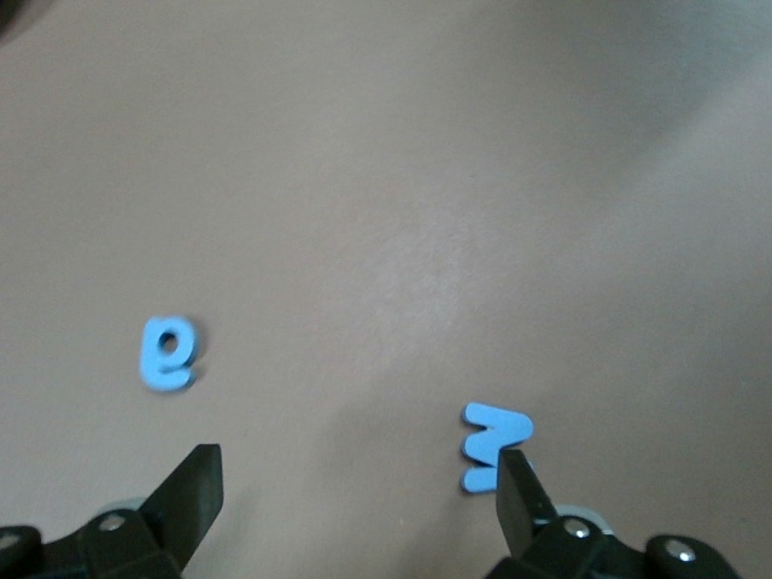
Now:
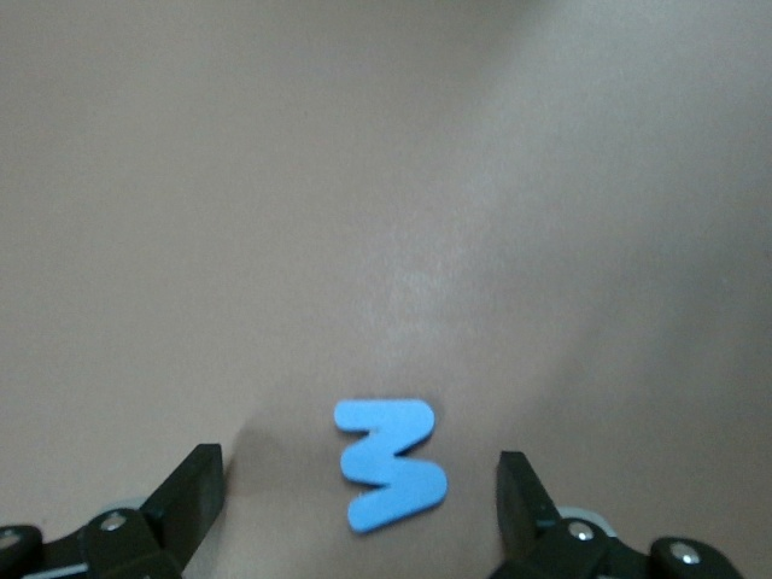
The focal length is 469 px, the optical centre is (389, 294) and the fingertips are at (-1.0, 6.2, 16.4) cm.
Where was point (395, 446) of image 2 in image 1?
[503, 441]
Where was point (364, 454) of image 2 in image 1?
[482, 441]
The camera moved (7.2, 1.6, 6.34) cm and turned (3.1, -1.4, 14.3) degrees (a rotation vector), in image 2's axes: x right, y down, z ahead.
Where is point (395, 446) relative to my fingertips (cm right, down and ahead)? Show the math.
Same point in image 1: (503, 441)
Lens distortion: small
With the camera's turn undone = (503, 441) rotated by (-3.1, 1.4, -14.3) degrees = (554, 435)
Disparity in x = 554 − 395 = 159 px
Pixels from centre = 554 − 389 = 165 px
Depth = (focal length × move right − pixels from centre × move ahead) ÷ disparity = (469 × 7.2 − 165 × 6.34) ÷ 159 = (3376.8 − 1046.1) ÷ 159 = 2330.7 ÷ 159 = 14.7 cm
Right of the camera = (x − centre x) × depth ÷ focal length = (395 − 389) × 14.7 ÷ 469 = 0.2 cm
Down from the camera = (y − centre y) × depth ÷ focal length = (446 − 294) × 14.7 ÷ 469 = 4.8 cm
From the fingertips = (right, down, depth) − fingertips = (0.2, 4.8, 14.7) − (-1.0, 6.2, 16.4) = (1.2, -1.4, -1.7) cm
Between the fingers? maybe
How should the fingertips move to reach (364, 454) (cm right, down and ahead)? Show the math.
Same point in image 1: (482, 441)
Lens distortion: small
With the camera's turn undone = (482, 441) rotated by (-3.1, 1.4, -14.3) degrees = (533, 440)
Disparity in x = 533 − 364 = 169 px
Pixels from centre = 533 − 389 = 144 px
Depth = (focal length × move right − pixels from centre × move ahead) ÷ disparity = (469 × 7.2 − 144 × 6.34) ÷ 169 = (3376.8 − 912.96) ÷ 169 = 2463.84 ÷ 169 = 14.6 cm
Right of the camera = (x − centre x) × depth ÷ focal length = (364 − 389) × 14.6 ÷ 469 = -0.8 cm
Down from the camera = (y − centre y) × depth ÷ focal length = (454 − 294) × 14.6 ÷ 469 = 5.0 cm
From the fingertips = (right, down, depth) − fingertips = (-0.8, 5.0, 14.6) − (-1.0, 6.2, 16.4) = (0.2, -1.2, -1.8) cm
Between the fingers? maybe
